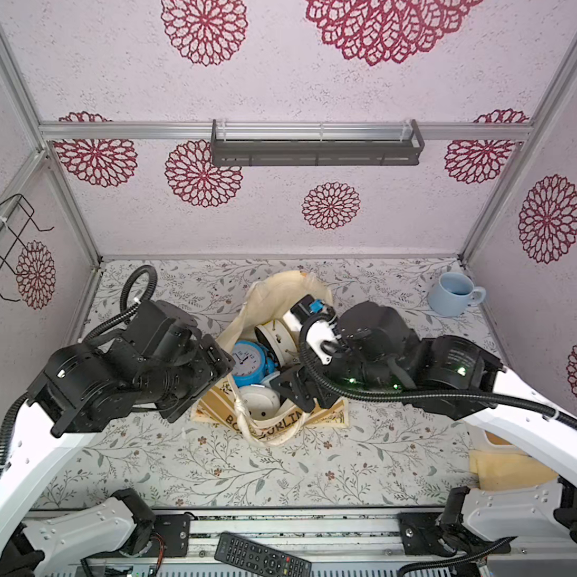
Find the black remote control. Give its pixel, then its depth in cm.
(231, 548), 72.3 cm
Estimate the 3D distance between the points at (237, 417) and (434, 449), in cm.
48.6
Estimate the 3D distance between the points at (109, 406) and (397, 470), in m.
0.676
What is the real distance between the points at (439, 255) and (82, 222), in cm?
110.6
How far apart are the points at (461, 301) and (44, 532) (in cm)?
104.3
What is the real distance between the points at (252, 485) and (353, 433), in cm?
24.9
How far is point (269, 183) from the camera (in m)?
1.079
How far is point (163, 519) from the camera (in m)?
0.769
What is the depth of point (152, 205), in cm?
112.9
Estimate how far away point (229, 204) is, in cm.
113.0
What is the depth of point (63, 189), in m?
1.044
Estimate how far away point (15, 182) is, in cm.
87.1
